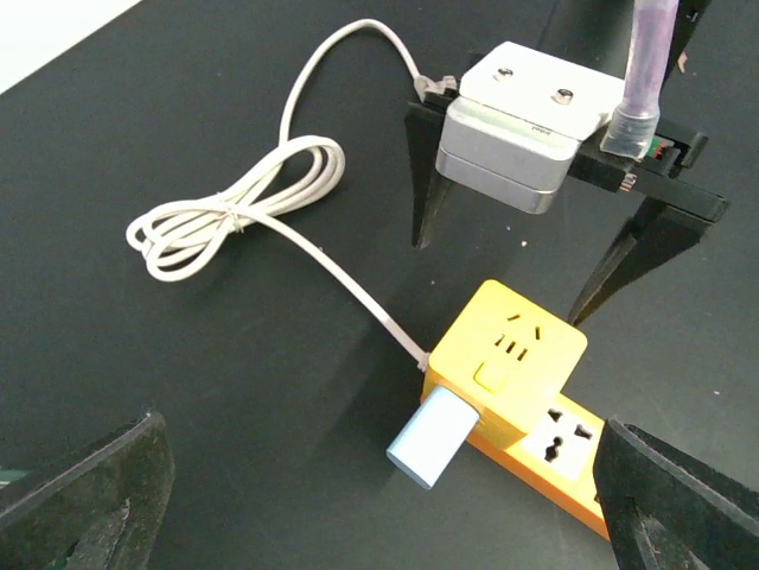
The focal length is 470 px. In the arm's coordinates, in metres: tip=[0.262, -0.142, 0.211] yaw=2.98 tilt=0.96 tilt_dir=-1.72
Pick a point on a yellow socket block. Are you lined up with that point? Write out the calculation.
Yellow socket block: at (506, 355)
Going straight down, the gripper lands at: (389, 515)
Gap right in the picture ≈ 0.058 m
Gap up in the picture ≈ 0.065 m
Picture right, in the arm's axes = (cos(yaw), sin(yaw)) = (cos(2.98), sin(2.98)) = (-0.987, 0.161)
Picture up, in the arm's axes = (-sin(yaw), cos(yaw)) = (-0.161, -0.987)
Move = gap right × picture right + gap up × picture up = 0.058 × (-0.987, 0.161) + 0.065 × (-0.161, -0.987) = (-0.068, -0.055) m
New position = tip + move = (0.262, -0.142) + (-0.068, -0.055) = (0.194, -0.197) m
Length of the move = √((-0.068)² + (-0.055)²) = 0.087 m
Lined up (within 0.02 m)? 0.087 ≥ 0.02, so no
